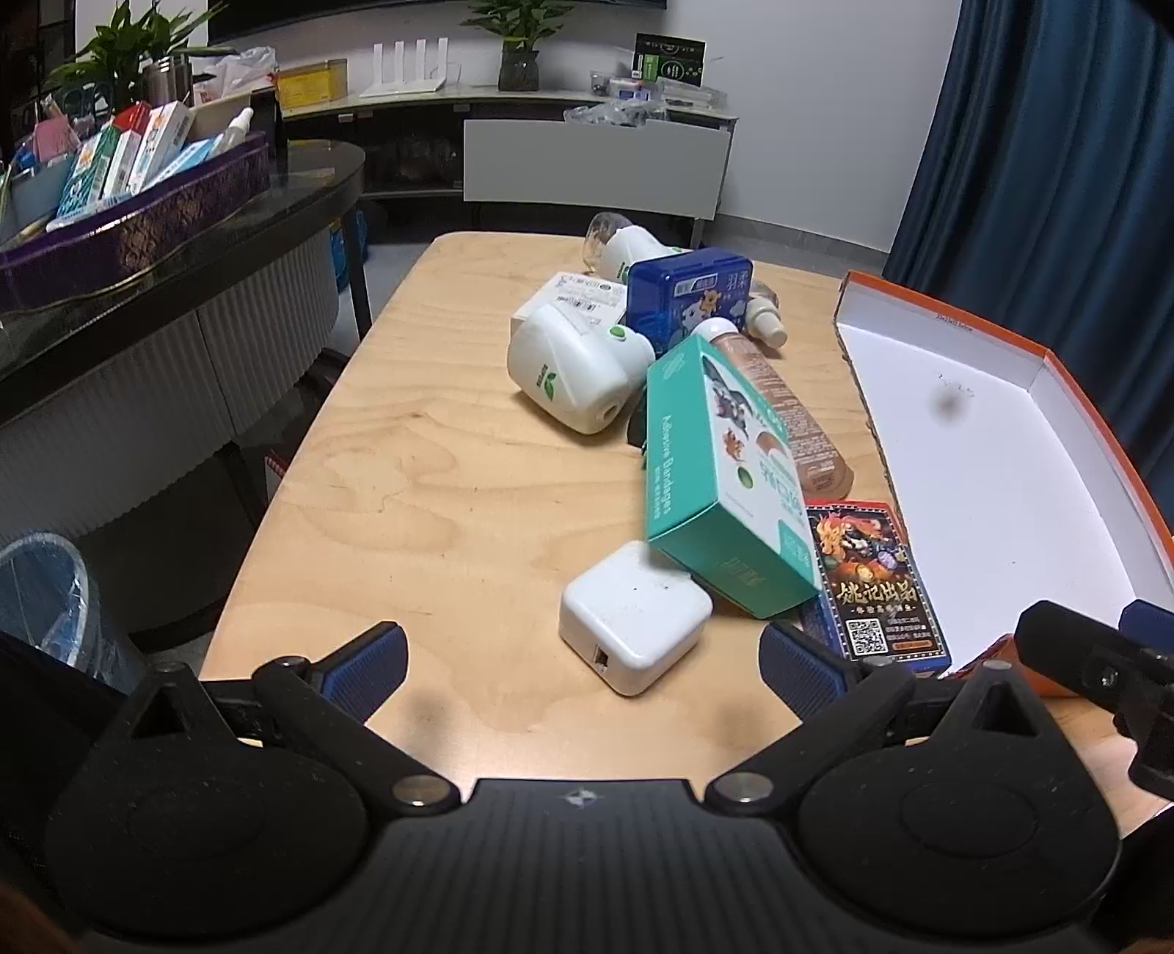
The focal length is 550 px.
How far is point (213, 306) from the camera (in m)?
0.37
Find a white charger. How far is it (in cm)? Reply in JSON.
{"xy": [633, 614], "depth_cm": 17.7}
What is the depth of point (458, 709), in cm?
17.5
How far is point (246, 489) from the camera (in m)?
0.53
